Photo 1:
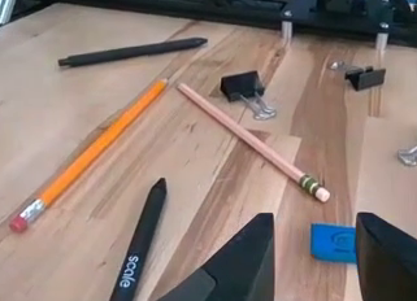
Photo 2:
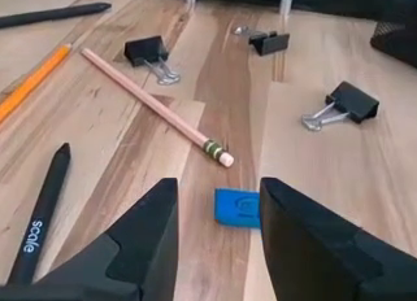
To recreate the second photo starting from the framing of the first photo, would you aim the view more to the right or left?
Right
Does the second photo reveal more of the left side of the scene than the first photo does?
No
